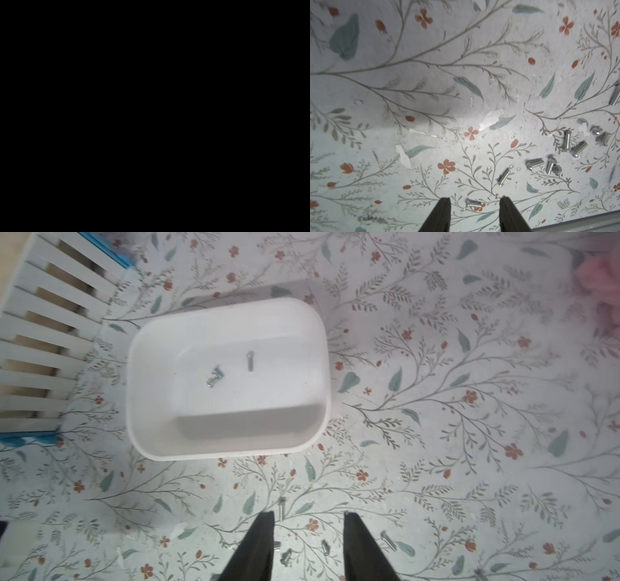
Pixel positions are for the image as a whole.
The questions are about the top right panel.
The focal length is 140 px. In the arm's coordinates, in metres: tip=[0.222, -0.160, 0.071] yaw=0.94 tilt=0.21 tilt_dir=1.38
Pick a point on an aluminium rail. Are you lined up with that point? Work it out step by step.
Aluminium rail: pixel (591, 224)
Spot straight below the gripper: (467, 149)
Gap right in the image ≈ 0.223 m
Gap up in the image ≈ -0.174 m
Image right, in the arm's axes = (cos(yaw), sin(yaw)) = (cos(0.94), sin(0.94)) = (0.590, 0.808)
Image up, in the arm's axes = (-sin(yaw), cos(yaw)) = (-0.808, 0.590)
Move = gap right × image right + gap up × image up = 0.223 × (0.590, 0.808) + (-0.174) × (-0.808, 0.590) = (0.272, 0.078) m
Goal = tip + move = (0.222, -0.160) + (0.272, 0.078) = (0.494, -0.082) m
Length of the move = √(0.272² + 0.078²) = 0.283 m
Lined up (within 0.02 m)? 0.283 ≥ 0.02, so no
